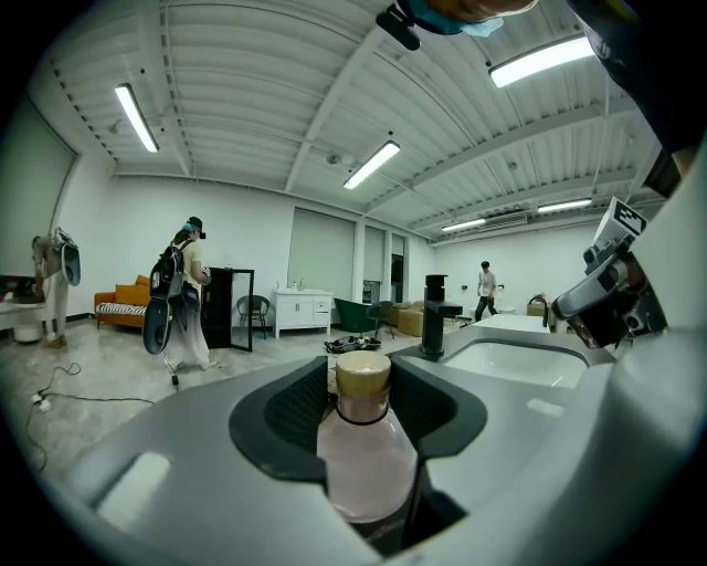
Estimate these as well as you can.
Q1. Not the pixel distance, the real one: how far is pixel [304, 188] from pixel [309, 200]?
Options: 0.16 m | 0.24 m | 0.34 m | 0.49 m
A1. 0.34 m

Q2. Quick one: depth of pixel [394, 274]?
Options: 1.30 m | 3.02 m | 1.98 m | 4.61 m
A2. 4.61 m

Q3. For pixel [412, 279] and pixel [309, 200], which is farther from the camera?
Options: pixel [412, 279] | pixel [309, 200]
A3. pixel [412, 279]

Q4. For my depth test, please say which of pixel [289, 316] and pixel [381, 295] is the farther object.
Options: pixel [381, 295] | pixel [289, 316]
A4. pixel [381, 295]

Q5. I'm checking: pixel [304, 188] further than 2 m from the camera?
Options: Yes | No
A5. Yes

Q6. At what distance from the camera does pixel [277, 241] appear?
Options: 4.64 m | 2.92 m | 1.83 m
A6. 2.92 m

